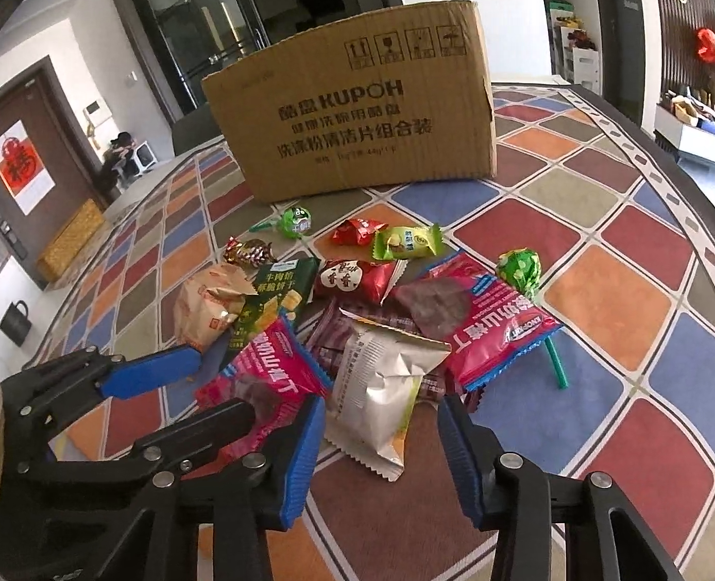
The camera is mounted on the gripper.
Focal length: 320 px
How far into the scene is the pink hawthorn packet at (272, 372), counting from the camera? Measure in cm. Reply in plain English.
Answer:
The pink hawthorn packet at (272, 372) lies at roughly 13.5cm from the camera.
Tell me the distance between the camera and the cardboard box at (365, 114). Measure in cm. Reply in plain English.
Answer:
The camera is separated from the cardboard box at (365, 114) by 21.1cm.
Tell me the distance from the viewpoint to the spot at (519, 532). Measure in cm. Reply in plain English.
Answer:
The spot at (519, 532) appears at a camera distance of 4.4cm.
Depth check: is the silver-white packet at (375, 387) in front of the spot at (617, 164) from the camera's point of view? (Y/N)
Answer:
Y
Does the spot at (262, 320) sit beyond the 9cm mark from the camera? (Y/N)
Answer:
Y
Tell me the distance between the camera and the spot at (238, 255). Measure in cm. Reply in plain English.
Answer:
In camera coordinates, the spot at (238, 255) has a depth of 23.4cm.
From the camera's point of view, how much farther is the spot at (472, 263) than the spot at (441, 310)? Measure in cm. Reply in plain English.
Answer:
The front-to-back separation from the spot at (441, 310) back to the spot at (472, 263) is 2.7cm.
Are the camera and the spot at (472, 341) less than 5cm apart? (Y/N)
Answer:
N
